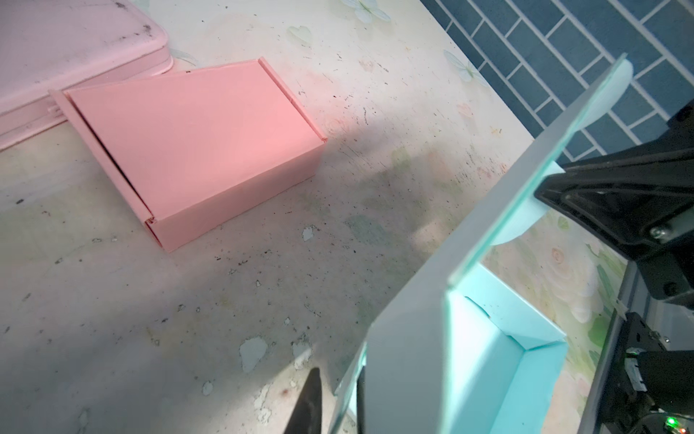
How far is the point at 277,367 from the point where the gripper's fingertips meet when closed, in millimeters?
100

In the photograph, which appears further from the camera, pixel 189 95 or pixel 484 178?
pixel 484 178

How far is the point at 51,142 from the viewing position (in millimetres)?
180

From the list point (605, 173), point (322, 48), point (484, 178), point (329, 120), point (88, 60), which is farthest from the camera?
point (484, 178)

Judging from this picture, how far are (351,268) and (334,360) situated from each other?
0.075 m

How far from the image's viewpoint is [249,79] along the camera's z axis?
0.713 ft

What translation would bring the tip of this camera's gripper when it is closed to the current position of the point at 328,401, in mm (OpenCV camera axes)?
(-6, 62, 86)

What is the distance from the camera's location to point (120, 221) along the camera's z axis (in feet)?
0.577

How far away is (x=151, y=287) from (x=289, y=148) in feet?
0.455

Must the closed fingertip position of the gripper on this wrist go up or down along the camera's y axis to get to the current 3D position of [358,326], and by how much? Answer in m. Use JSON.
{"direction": "down", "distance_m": 0.021}

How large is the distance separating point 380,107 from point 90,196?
0.326 metres

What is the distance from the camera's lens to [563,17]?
453 millimetres

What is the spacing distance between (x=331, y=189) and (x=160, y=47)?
0.191m

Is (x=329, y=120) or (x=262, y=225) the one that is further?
(x=329, y=120)

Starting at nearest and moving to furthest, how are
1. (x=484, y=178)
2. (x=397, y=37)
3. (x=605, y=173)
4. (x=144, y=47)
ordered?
(x=605, y=173) < (x=144, y=47) < (x=484, y=178) < (x=397, y=37)

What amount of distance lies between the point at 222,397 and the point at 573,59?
0.731 meters

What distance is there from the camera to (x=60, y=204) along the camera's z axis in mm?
167

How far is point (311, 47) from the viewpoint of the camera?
0.341 m

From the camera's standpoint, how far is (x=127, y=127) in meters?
0.160

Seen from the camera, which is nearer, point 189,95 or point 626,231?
point 626,231

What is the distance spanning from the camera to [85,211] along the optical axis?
0.171m

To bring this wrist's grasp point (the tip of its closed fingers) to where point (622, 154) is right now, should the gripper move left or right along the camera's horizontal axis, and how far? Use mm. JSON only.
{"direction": "right", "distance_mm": 160}

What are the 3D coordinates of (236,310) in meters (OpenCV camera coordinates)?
(-0.075, 0.051, 0.181)

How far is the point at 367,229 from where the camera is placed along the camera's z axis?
25.4cm

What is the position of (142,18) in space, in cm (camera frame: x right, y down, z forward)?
(-17.1, -18.0, 21.4)

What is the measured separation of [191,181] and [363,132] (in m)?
0.217

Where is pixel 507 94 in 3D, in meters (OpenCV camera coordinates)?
(0.390, -0.306, 0.559)
